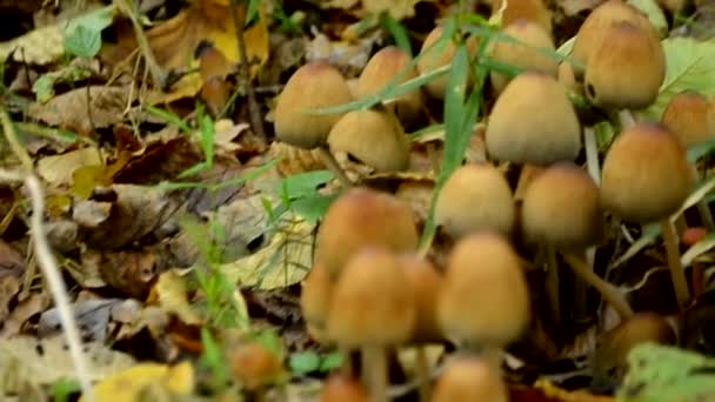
(1) In terms of distance to the camera, which is greater: the mushroom stem seen at <675, 262> or the tan mushroom cap seen at <483, 292>?
Solution: My answer is the mushroom stem.
(2) Please report the distance between the lens and the mushroom seen at <648, 186>. A rough figure will do.
Solution: 55 cm from the camera.
(3) Work out how far pixel <496, 212> is from the camera's viewpoint. A rough figure will do.
Solution: 55 cm or so.
(4) is pixel <299, 122> more distant from the lens than pixel <367, 295>
(Y/N)
Solution: Y
(5) dist the mushroom seen at <648, 186> to the tan mushroom cap seen at <483, 292>? A rough figure will do.
Solution: approx 8 cm
(6) Measure how far pixel <367, 295> and the mushroom stem seen at <675, 262> are from each other. A rough figure will do.
Solution: About 14 cm apart.
(7) Could you estimate how far pixel <681, 297> is from the camera? A rough figure will do.
Solution: The camera is 60 cm from pixel <681, 297>.
